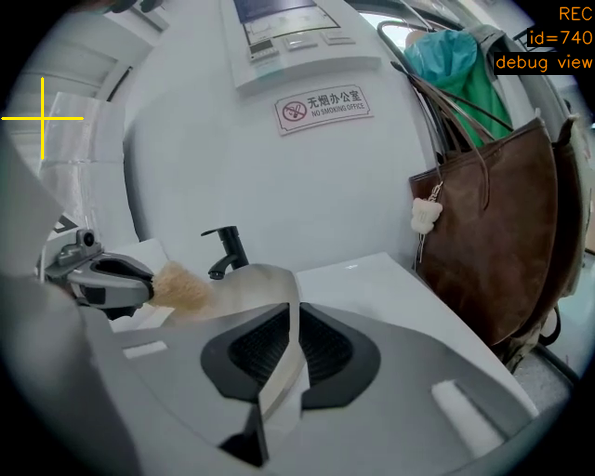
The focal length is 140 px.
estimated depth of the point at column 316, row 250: 15 in
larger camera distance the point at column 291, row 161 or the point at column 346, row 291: the point at column 291, row 161
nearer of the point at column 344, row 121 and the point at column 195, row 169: the point at column 344, row 121
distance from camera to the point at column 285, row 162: 13 in
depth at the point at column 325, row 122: 12 in
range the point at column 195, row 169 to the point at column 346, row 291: 21 in
